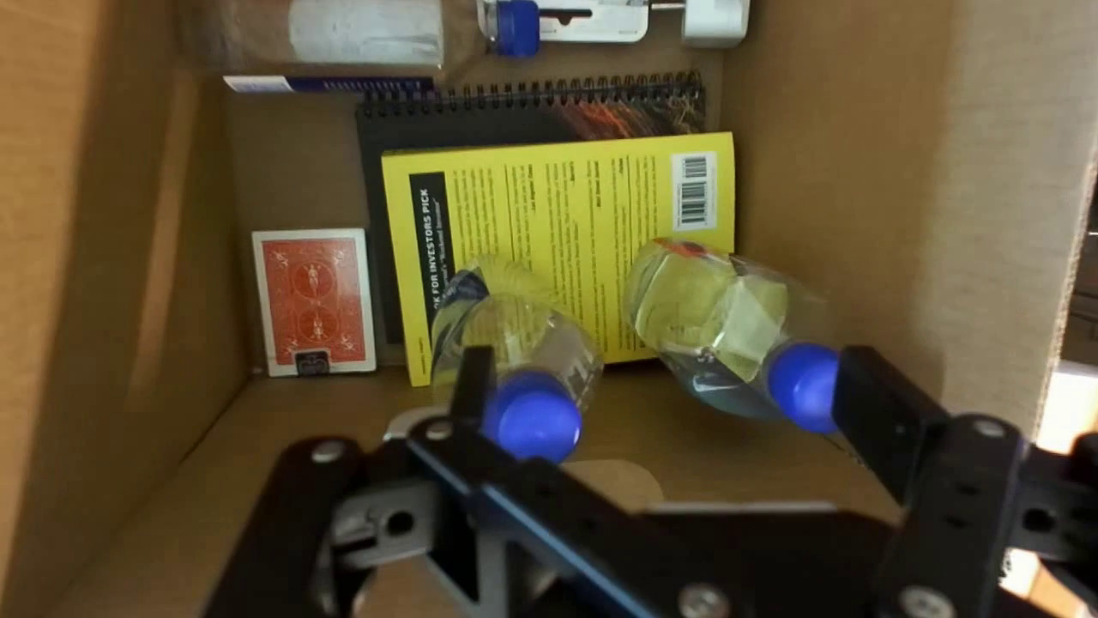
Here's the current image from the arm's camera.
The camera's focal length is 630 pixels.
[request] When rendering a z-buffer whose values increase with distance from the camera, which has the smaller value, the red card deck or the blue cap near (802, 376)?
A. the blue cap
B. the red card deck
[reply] A
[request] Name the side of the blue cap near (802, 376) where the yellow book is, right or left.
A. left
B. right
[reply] A
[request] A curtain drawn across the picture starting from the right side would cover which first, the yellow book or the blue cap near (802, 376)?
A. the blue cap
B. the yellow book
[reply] A
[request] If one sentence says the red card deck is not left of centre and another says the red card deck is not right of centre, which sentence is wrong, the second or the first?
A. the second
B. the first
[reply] B
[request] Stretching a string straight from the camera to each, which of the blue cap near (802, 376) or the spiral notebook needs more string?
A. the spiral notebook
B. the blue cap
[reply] A
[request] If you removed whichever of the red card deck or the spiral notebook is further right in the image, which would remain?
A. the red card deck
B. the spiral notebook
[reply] A
